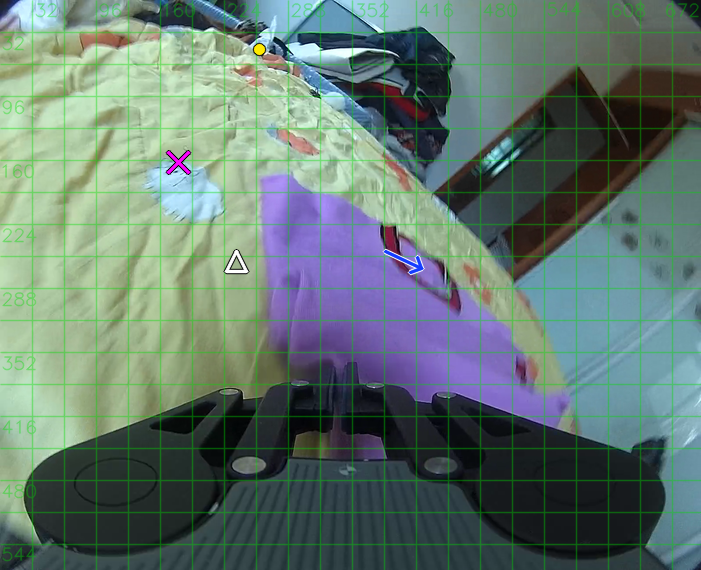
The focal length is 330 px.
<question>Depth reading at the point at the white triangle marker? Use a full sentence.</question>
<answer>The point at the white triangle marker is at a depth of 21.1 centimetres.</answer>
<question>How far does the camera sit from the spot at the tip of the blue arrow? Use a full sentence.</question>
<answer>The depth of the spot at the tip of the blue arrow is 41.4 centimetres.</answer>
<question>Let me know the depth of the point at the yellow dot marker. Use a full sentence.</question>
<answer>The point at the yellow dot marker sits 62.9 centimetres from the camera.</answer>
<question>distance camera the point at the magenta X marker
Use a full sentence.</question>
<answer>Looking through the camera, the point at the magenta X marker is about 22.0 centimetres away.</answer>
